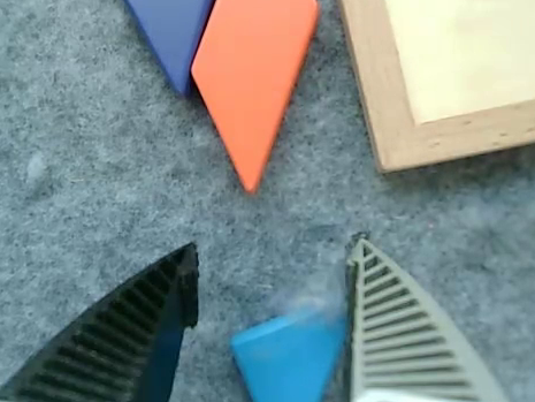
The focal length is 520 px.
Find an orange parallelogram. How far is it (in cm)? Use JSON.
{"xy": [260, 27], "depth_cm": 12.4}
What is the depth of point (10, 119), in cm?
14.4
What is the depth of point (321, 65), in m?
0.131
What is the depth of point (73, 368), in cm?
8.8
